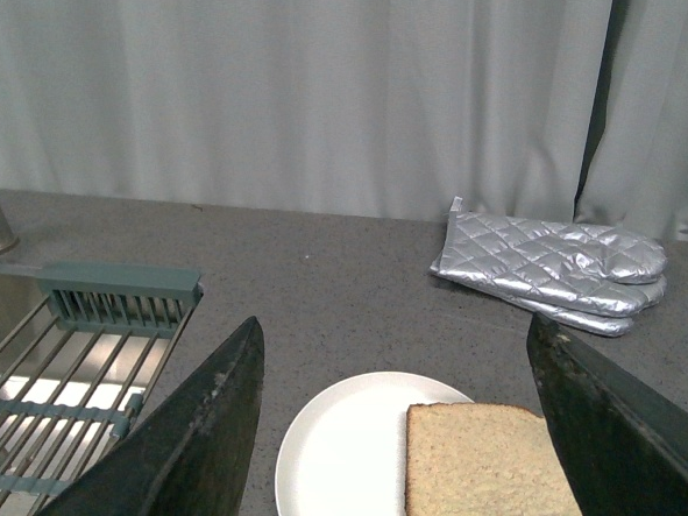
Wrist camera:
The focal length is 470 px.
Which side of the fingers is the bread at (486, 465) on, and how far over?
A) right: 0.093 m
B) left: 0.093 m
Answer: A
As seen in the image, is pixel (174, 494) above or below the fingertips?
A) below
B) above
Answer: A
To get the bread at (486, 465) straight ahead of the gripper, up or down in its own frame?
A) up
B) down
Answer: B
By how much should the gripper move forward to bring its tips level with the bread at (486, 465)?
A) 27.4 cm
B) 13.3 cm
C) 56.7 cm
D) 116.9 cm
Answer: B
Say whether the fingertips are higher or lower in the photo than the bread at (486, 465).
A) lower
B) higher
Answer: B
